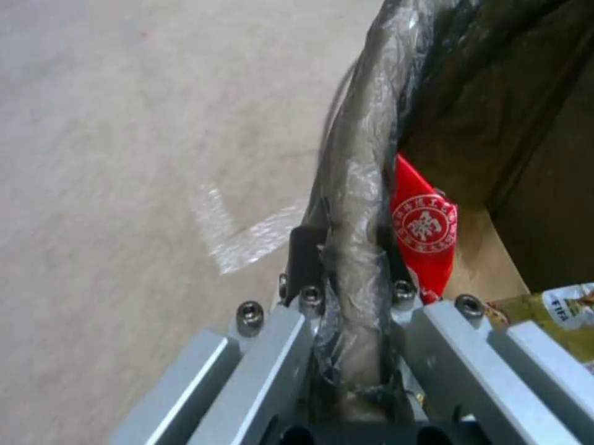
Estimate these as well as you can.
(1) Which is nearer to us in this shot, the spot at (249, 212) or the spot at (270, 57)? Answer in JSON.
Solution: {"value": "spot at (249, 212)"}
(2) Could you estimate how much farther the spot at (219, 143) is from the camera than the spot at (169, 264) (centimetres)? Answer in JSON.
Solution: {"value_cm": 9.9}
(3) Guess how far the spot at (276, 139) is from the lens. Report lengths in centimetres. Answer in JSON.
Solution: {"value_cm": 53.3}
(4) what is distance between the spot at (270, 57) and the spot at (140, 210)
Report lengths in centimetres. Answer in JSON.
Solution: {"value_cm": 35.1}
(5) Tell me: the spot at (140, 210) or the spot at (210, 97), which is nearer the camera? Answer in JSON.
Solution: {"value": "spot at (140, 210)"}
